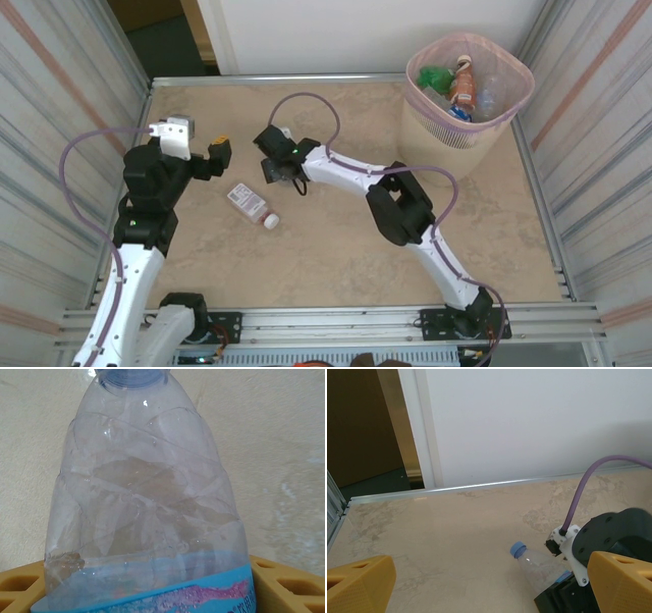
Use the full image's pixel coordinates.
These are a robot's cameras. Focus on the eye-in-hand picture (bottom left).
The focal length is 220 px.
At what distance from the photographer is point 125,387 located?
0.140 m

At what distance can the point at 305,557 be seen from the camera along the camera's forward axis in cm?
12.4

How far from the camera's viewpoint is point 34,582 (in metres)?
0.070

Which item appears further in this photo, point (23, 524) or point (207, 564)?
point (23, 524)

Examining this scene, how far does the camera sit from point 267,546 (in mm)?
125

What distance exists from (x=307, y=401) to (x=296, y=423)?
0.053 feet

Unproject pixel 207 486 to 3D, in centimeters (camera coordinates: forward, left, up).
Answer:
(12.9, -2.7, 0.3)

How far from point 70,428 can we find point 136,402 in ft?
0.154

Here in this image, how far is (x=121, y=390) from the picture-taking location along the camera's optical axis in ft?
0.460

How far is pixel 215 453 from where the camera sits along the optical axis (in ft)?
0.432

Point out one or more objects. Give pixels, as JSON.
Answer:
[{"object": "clear plastic bottle", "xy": [147, 499]}]

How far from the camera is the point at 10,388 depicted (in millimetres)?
139

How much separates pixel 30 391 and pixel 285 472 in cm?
17.1

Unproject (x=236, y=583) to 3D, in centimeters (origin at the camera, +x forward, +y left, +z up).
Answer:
(6.1, -2.1, -2.6)

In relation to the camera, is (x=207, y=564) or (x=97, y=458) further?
(x=97, y=458)

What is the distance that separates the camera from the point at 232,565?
6.6 cm

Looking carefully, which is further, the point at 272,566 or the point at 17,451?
the point at 17,451
